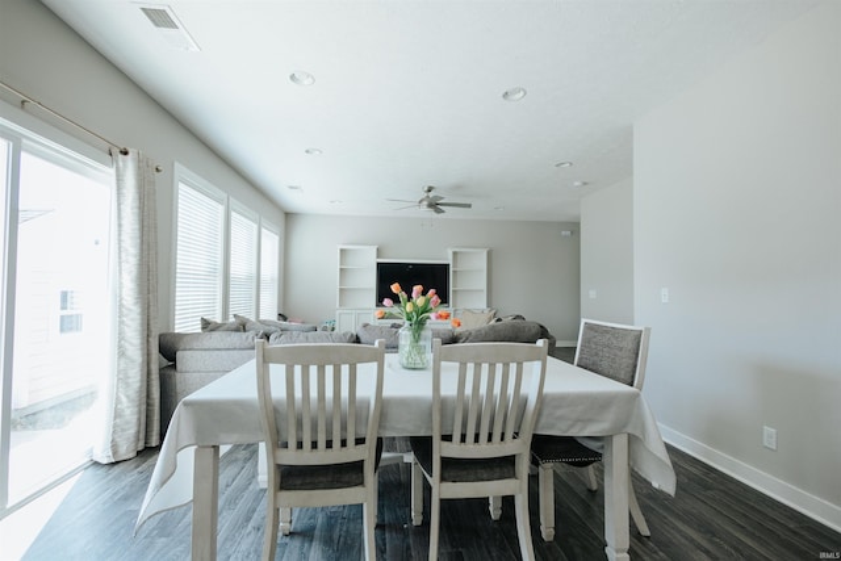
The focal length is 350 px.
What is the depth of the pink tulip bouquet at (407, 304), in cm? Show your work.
Edges: (384, 298), (448, 317)
Actual size ≈ 33.6 cm
Size in pixels = √((448 - 384)² + (317 - 298)²) = 67 px
Depth = focal length × actual size / size in pixels = 350 × 33.6 / 67 = 175.5 cm
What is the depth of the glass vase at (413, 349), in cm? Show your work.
Edges: (406, 323), (406, 369)
Actual size ≈ 24.2 cm
Size in pixels = 369 - 323 = 46 px
Depth = focal length × actual size / size in pixels = 350 × 24.2 / 46 = 184.1 cm
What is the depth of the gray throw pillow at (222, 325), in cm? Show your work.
Edges: (200, 324), (243, 324)
Actual size ≈ 38.0 cm
Size in pixels = 243 - 200 = 43 px
Depth = focal length × actual size / size in pixels = 350 × 38.0 / 43 = 309.3 cm
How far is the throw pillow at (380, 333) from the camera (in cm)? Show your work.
Edges: (356, 335), (398, 337)
Actual size ≈ 33.6 cm
Size in pixels = √((398 - 356)² + (337 - 335)²) = 42 px
Depth = focal length × actual size / size in pixels = 350 × 33.6 / 42 = 280.0 cm
